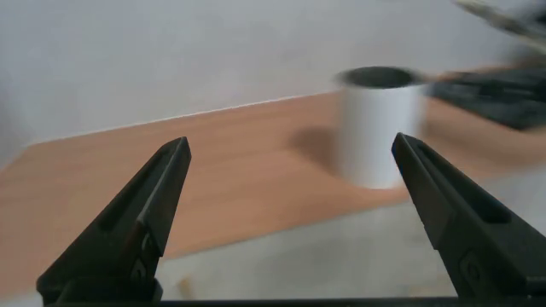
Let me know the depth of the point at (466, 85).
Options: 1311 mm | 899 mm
899 mm
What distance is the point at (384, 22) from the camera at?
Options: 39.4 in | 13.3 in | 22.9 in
39.4 in
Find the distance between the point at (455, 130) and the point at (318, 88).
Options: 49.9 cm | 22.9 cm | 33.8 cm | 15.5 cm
49.9 cm
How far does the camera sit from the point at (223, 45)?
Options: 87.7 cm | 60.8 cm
87.7 cm
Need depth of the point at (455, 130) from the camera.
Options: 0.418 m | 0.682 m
0.682 m
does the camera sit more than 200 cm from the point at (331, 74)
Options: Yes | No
No
